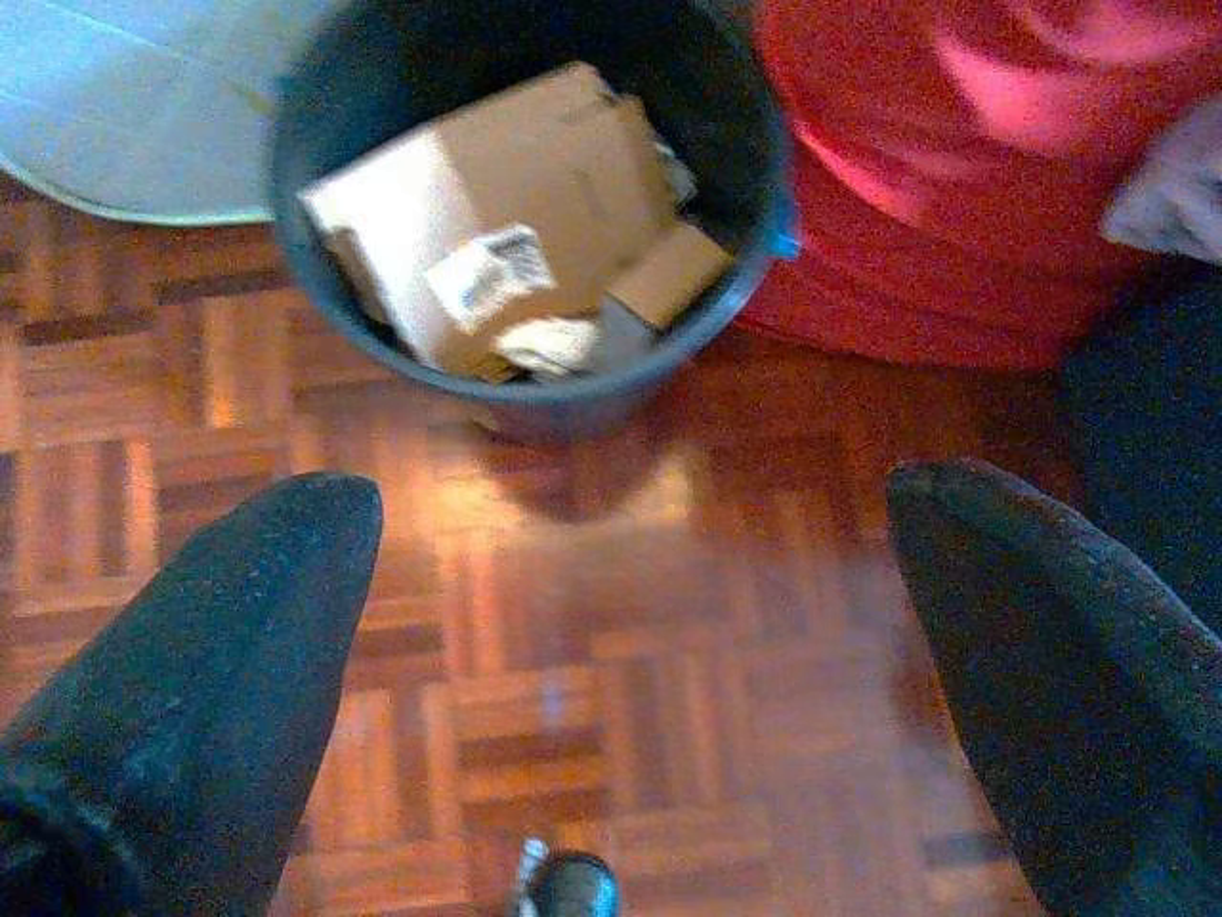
The longest side of the white barcode label at <503, 266> is approximately 9.1 centimetres.
The camera is separated from the white barcode label at <503, 266> by 60.0 centimetres.
The actual distance between the white barcode label at <503, 266> and the large cardboard box at <554, 157> is close to 9.1 centimetres.
The real-world width of the white barcode label at <503, 266> is close to 5.5 centimetres.
To fit around the large cardboard box at <554, 157>, the fingers should spread 23.8 centimetres.
